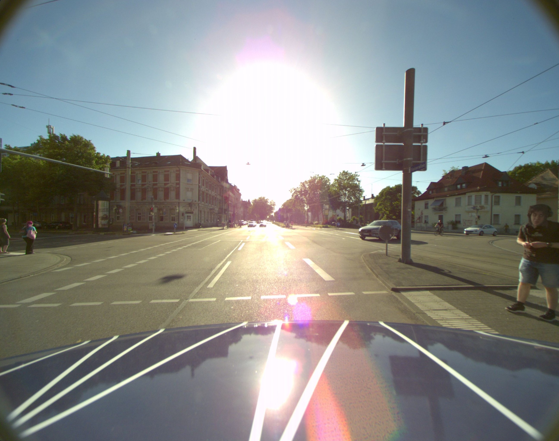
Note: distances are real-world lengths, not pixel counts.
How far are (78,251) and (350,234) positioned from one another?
70.1 feet

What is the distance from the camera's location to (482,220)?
3472 cm

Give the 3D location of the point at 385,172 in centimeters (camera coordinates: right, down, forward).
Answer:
(354, -170, 664)

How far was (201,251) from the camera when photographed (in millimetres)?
10776

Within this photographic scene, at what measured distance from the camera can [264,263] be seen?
773cm

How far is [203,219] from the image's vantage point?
40.2 metres

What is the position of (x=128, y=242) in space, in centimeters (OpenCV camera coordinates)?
(-1185, 152, 1529)

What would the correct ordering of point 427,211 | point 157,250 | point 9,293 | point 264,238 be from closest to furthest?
point 9,293
point 157,250
point 264,238
point 427,211

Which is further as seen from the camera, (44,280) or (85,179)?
(85,179)

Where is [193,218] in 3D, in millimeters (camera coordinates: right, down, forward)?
(-16174, -724, 36495)

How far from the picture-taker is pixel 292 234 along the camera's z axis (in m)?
20.7

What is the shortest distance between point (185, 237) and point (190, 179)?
20.8m

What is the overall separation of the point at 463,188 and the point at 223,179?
55.6 metres

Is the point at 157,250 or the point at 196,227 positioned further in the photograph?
the point at 196,227

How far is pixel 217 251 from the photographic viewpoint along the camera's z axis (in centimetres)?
1058

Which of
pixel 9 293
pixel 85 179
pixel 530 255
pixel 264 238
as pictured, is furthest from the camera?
pixel 85 179

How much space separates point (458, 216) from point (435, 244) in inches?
1361

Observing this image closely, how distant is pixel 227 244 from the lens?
13.6 m

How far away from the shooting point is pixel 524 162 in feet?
186

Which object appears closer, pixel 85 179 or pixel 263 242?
pixel 263 242

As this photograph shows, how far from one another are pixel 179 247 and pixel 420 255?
13104 mm

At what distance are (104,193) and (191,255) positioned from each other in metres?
24.6

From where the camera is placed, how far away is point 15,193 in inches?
1041
